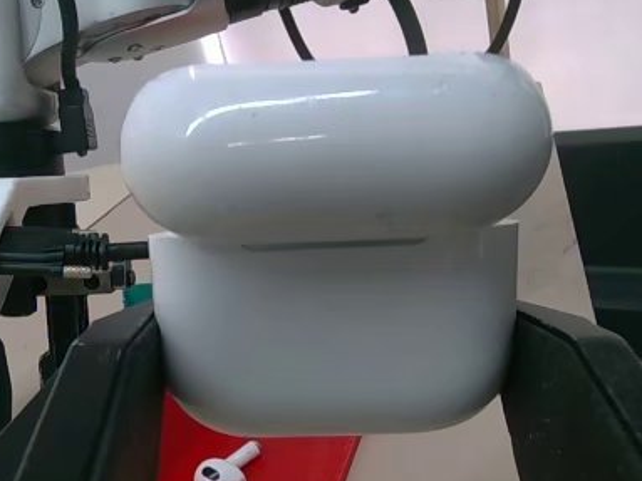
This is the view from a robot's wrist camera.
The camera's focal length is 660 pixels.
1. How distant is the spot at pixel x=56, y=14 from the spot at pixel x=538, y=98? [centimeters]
~21.0 cm
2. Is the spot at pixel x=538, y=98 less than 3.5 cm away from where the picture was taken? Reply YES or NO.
NO
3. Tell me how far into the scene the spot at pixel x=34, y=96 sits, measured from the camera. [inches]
~9.6 in
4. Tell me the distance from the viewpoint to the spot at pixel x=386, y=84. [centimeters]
~7.3 cm
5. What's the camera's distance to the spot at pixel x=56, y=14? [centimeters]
~23.7 cm
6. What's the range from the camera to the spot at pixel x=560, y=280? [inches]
~13.3 in
